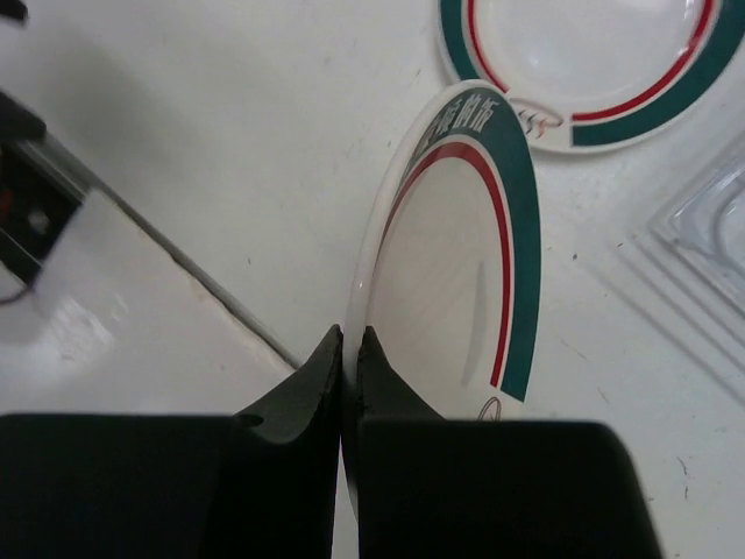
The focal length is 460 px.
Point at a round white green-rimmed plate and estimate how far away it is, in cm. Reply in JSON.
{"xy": [594, 75], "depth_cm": 31.9}
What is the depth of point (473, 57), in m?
0.32
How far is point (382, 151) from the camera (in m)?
0.35
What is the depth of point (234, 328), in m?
0.40
